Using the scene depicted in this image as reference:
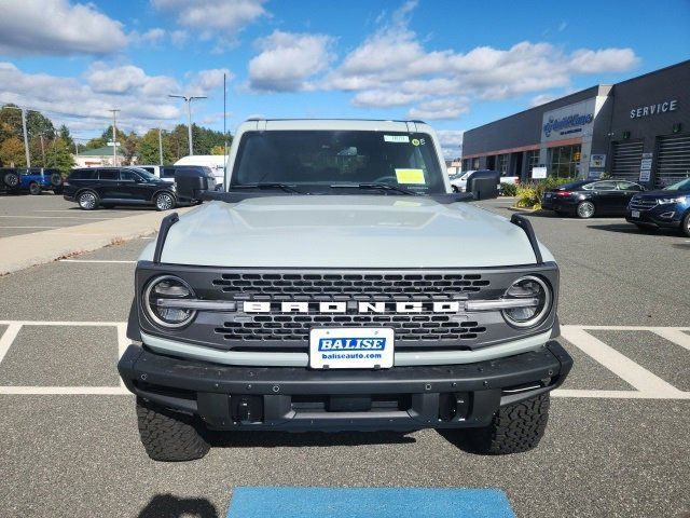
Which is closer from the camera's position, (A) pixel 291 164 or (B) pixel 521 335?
(B) pixel 521 335

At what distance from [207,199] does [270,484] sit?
2.01 meters

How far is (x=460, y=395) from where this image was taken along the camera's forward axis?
2.28 m

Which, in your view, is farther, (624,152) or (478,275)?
(624,152)

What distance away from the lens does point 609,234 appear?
13.7 m

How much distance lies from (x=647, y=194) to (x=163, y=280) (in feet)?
46.8

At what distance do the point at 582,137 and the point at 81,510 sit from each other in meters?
36.8

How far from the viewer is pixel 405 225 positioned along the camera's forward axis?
2.68 metres

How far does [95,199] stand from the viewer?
20.8 meters

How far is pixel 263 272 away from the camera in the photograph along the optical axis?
2.22 metres

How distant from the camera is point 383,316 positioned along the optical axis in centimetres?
228

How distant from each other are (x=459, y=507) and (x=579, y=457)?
34.7 inches

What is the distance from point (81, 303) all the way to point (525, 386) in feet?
17.9

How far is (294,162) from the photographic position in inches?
156

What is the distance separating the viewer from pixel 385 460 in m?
2.88

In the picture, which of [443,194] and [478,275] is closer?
[478,275]

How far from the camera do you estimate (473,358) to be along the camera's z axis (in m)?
2.35

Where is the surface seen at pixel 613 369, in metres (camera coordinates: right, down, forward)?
(2.17, 0.89, 4.25)

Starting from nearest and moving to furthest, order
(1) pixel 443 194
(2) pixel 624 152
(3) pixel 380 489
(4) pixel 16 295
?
(3) pixel 380 489 → (1) pixel 443 194 → (4) pixel 16 295 → (2) pixel 624 152

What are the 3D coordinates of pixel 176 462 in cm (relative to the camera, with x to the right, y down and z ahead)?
(-90, 109, 281)

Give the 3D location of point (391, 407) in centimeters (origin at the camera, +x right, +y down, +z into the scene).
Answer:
(21, 65, 230)

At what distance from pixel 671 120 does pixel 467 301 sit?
95.5ft

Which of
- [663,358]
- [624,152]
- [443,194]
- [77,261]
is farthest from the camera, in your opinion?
[624,152]
